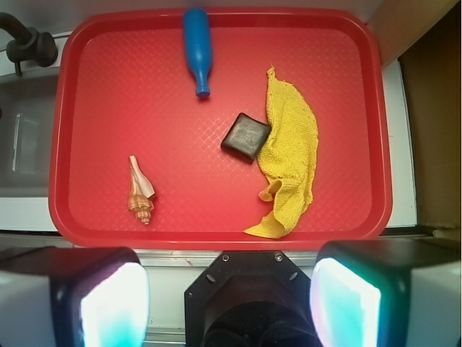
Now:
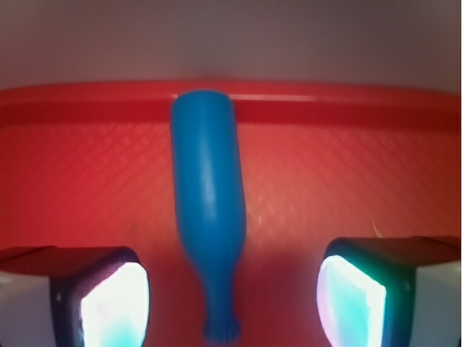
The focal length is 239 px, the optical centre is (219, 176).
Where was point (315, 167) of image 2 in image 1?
[244, 42]
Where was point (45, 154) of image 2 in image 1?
[123, 41]
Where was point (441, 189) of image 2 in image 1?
[304, 52]
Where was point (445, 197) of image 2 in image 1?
[306, 55]
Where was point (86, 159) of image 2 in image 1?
[143, 42]
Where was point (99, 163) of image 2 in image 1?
[149, 43]
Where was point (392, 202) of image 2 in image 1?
[277, 56]
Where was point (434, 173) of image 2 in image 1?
[301, 45]
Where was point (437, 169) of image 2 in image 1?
[303, 43]
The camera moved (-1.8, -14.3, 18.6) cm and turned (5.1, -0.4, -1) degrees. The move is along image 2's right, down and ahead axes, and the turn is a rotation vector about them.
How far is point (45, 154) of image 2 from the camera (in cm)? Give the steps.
Match in image 1: (123, 41)
Lens distortion: too large to triangulate
Depth by eye ~ 13.9 cm
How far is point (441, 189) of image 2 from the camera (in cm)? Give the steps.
Match in image 1: (304, 52)
Lens distortion: too large to triangulate
Depth by eye ~ 13.3 cm
